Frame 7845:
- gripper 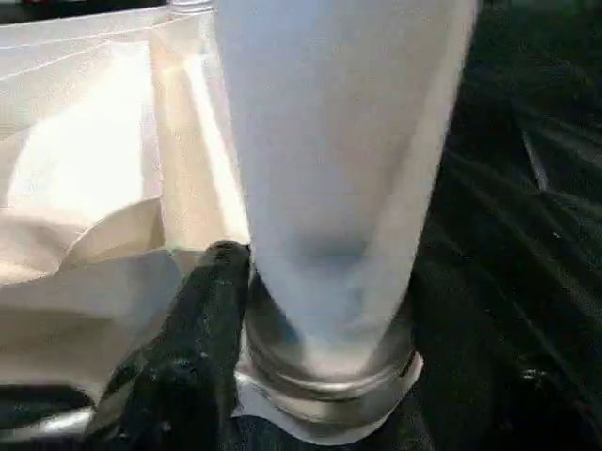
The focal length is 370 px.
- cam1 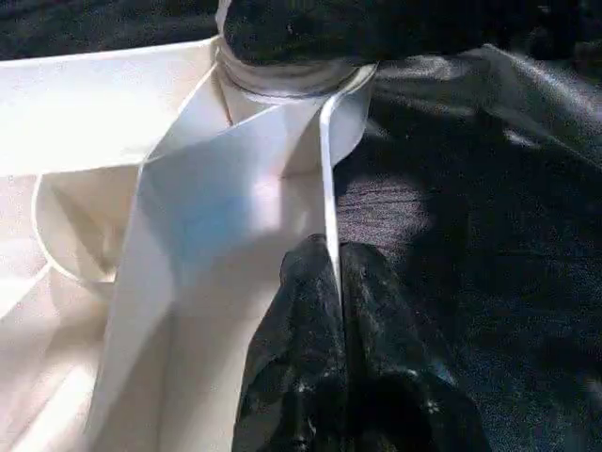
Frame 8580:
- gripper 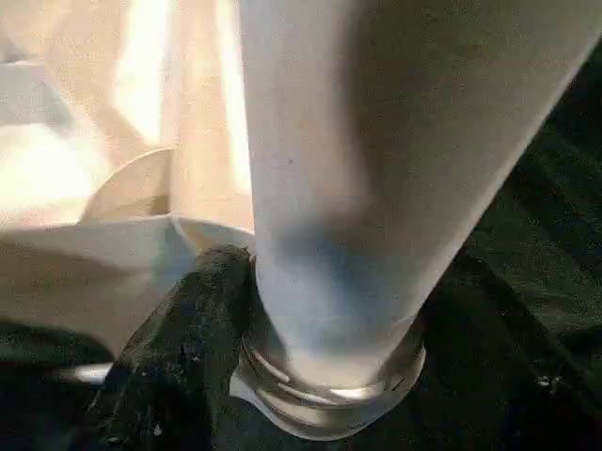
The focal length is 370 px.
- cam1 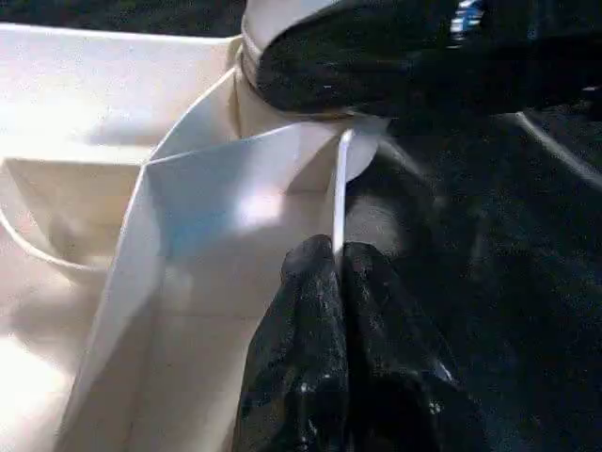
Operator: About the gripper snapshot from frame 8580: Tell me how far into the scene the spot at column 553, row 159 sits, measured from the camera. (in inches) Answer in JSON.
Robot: {"value_in": 8.9}
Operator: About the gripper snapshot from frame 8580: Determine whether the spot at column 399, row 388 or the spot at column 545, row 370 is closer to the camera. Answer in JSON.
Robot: {"value": "spot at column 545, row 370"}
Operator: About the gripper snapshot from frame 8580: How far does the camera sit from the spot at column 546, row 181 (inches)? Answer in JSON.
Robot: {"value_in": 8.5}
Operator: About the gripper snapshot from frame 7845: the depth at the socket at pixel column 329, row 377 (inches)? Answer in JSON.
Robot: {"value_in": 4.1}
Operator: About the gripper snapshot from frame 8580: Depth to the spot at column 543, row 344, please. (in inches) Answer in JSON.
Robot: {"value_in": 2.5}
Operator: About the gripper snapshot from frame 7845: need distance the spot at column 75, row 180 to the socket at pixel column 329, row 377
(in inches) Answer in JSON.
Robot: {"value_in": 11.5}
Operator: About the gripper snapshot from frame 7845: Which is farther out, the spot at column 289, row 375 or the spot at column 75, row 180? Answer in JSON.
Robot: {"value": "spot at column 75, row 180"}
